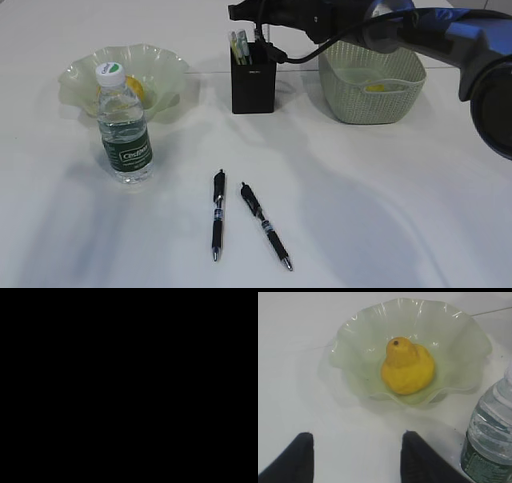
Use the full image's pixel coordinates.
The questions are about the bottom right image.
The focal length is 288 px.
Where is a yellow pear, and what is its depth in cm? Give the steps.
Pixel: (407, 365)
Edge pixels: (385, 358), (431, 380)
Apparent size = √((431 - 385)² + (380 - 358)²) = 51 px
Actual size ≈ 7.0 cm
Distance = focal length × actual size / apparent size = 288 × 7.0 / 51 = 39.5 cm
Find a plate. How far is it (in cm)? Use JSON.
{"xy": [357, 342], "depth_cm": 46.5}
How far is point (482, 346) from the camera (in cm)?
39.7
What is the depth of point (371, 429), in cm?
38.8
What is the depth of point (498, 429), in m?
0.238
